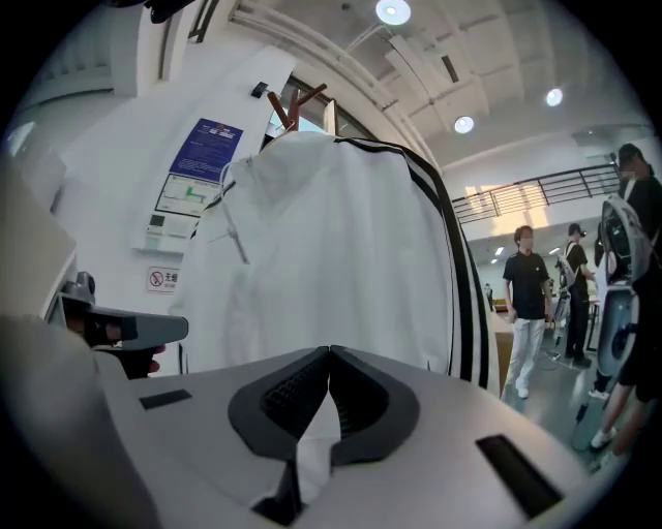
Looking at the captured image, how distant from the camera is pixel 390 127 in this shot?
8.628ft

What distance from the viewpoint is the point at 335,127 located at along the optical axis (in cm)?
182.1

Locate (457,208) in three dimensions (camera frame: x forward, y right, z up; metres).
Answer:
(3.508, 3.540, 1.664)

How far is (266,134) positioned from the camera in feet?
3.572

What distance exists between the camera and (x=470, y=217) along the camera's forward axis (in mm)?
3278

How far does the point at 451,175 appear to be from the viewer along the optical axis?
357.0cm

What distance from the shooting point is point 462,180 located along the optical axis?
3339 mm

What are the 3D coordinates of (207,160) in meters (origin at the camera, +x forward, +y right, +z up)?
(0.599, -0.654, 0.567)

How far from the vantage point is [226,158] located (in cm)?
66.7

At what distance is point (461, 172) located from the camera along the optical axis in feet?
10.943

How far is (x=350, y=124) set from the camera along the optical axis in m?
2.482

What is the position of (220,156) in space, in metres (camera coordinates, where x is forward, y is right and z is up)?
(0.647, -0.608, 0.615)
